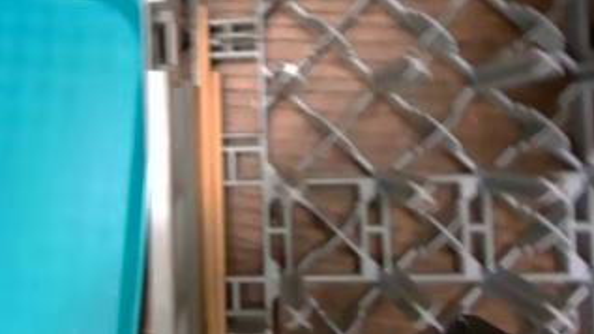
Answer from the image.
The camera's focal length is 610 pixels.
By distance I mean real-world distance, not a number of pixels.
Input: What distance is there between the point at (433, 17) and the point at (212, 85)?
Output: About 127 millimetres apart.
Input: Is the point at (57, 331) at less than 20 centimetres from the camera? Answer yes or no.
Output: no
